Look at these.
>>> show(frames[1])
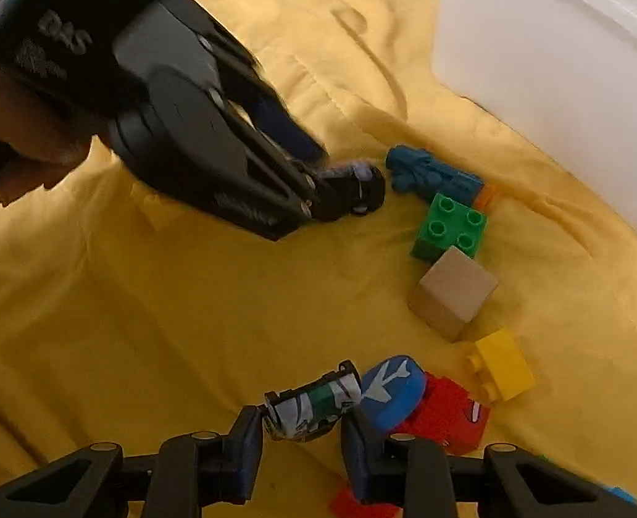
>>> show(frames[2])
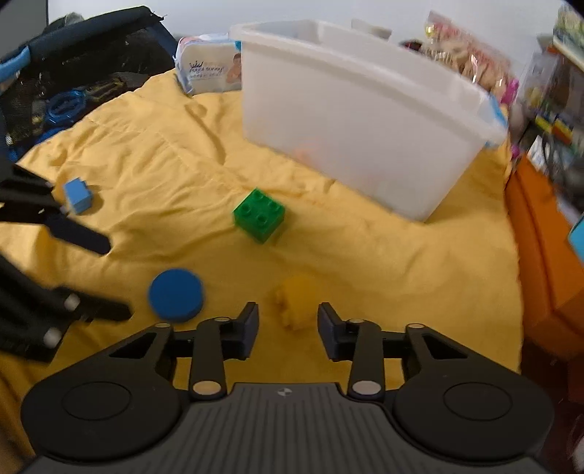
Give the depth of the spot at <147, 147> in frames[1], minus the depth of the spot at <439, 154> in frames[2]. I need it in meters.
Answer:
-0.074
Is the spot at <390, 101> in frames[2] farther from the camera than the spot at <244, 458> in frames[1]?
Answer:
Yes
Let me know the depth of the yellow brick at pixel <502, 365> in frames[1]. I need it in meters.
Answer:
0.200
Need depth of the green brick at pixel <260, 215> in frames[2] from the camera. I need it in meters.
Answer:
0.207
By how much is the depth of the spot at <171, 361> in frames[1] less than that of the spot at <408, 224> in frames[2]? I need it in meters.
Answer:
0.049
